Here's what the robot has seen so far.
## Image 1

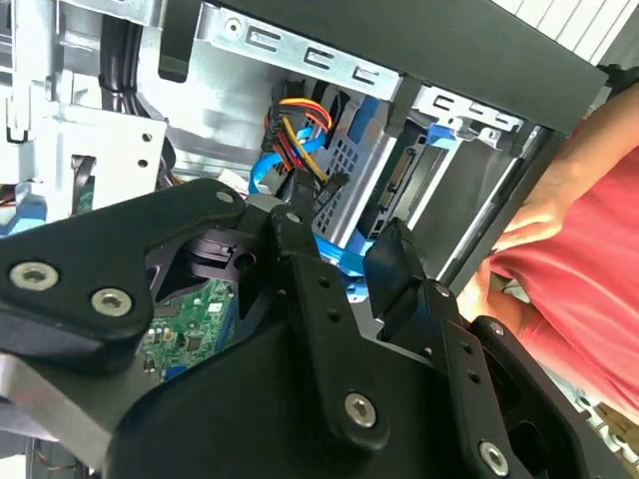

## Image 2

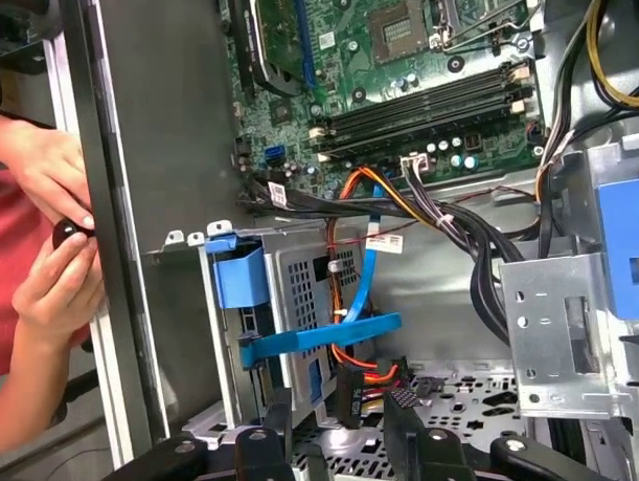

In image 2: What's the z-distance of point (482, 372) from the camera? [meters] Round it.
About 0.32 m.
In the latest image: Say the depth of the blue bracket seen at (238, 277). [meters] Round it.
About 0.22 m.
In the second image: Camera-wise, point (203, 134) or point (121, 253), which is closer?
Point (121, 253).
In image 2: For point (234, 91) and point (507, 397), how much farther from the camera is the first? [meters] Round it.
About 0.11 m.
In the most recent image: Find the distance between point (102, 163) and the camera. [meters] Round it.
About 0.24 m.
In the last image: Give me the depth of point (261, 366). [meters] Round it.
About 0.23 m.
